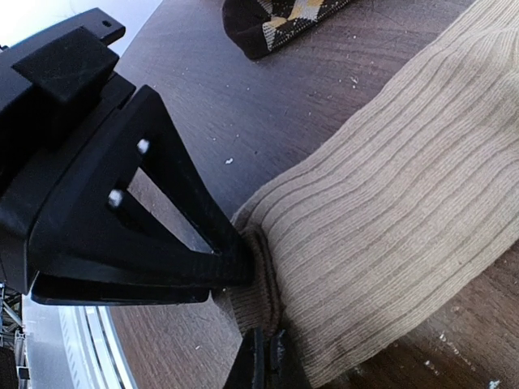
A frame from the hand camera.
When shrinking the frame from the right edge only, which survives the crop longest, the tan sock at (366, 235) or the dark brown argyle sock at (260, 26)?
the dark brown argyle sock
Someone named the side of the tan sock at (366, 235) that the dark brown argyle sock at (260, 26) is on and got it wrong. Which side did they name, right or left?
right
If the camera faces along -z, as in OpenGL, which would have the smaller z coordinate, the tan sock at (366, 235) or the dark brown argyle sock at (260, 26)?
the dark brown argyle sock
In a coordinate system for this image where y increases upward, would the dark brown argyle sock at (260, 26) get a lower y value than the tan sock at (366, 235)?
no
